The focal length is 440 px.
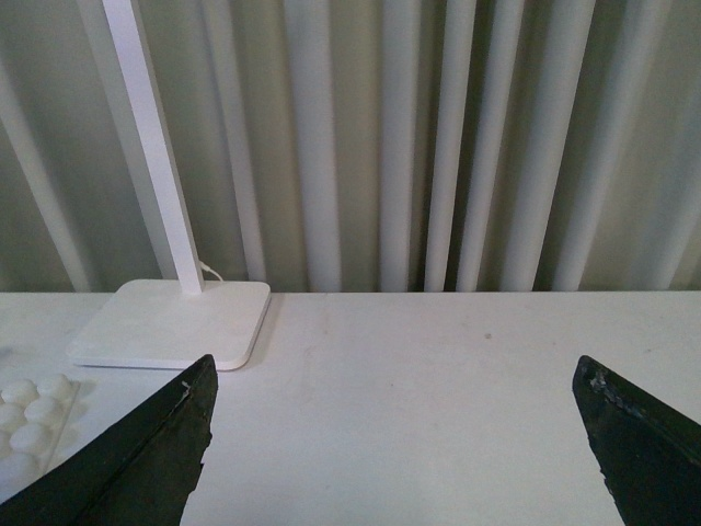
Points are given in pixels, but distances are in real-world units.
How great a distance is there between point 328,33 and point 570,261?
41.9 centimetres

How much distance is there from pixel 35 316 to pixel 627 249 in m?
0.806

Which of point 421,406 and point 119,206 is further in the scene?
point 119,206

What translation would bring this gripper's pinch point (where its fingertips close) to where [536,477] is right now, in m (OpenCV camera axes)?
(0.145, 0.150, 0.257)

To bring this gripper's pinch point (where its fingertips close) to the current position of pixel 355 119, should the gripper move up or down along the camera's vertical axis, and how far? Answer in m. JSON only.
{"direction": "up", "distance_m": 0.204}

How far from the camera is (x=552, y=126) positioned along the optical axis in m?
0.490

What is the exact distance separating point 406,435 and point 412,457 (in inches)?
0.92

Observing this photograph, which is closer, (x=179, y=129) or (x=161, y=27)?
(x=161, y=27)

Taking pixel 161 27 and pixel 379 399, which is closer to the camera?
pixel 379 399

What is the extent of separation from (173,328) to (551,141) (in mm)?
491

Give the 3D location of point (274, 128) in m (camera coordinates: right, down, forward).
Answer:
(-0.096, -0.174, 0.544)

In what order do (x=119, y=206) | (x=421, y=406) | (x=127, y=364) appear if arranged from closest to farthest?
(x=421, y=406) < (x=127, y=364) < (x=119, y=206)

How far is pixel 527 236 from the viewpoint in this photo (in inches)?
22.21

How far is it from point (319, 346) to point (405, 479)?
0.615 ft

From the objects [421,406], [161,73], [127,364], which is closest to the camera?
[421,406]

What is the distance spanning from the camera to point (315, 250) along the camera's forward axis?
24.12 inches

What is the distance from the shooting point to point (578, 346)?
50.0cm

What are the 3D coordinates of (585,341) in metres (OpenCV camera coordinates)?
(0.275, 0.086, 0.507)

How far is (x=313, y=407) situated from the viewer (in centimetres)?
42.8

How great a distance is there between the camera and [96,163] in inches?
22.61

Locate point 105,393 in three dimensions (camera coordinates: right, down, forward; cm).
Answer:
(-25.1, 12.9, 44.3)

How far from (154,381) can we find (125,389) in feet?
0.095

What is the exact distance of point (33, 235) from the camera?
0.625 metres

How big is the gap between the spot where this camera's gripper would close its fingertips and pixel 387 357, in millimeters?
397

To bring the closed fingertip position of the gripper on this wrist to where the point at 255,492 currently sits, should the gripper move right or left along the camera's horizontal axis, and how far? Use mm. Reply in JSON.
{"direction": "left", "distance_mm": 85}

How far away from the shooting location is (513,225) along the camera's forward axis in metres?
0.574

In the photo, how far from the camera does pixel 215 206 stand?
60.1 cm
